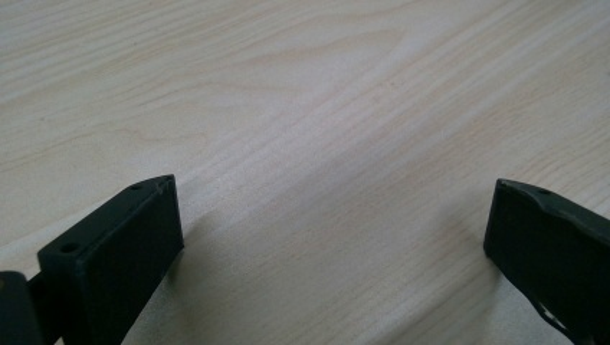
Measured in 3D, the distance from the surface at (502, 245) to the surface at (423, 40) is 0.095 meters.
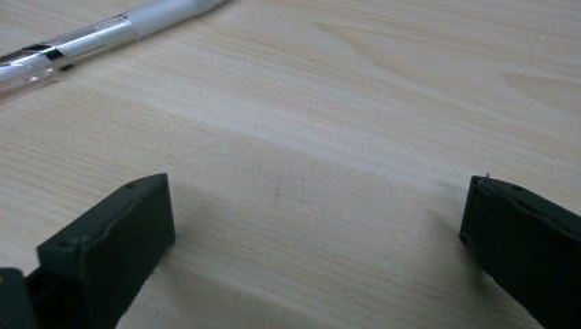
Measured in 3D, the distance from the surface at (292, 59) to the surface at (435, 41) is 0.068 meters.
